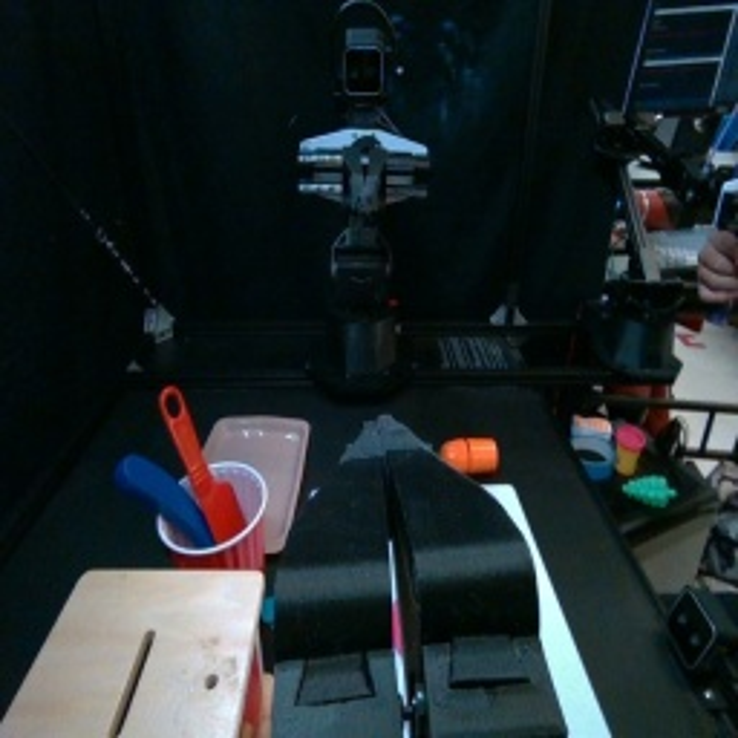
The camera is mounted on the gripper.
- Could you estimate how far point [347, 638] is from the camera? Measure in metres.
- 0.070 m
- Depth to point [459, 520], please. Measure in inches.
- 3.4 in
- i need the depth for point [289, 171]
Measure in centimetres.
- 86.6 cm
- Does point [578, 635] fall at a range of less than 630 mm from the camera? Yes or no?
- Yes
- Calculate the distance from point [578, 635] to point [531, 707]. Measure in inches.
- 16.7 in
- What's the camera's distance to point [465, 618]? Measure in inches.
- 2.8 in
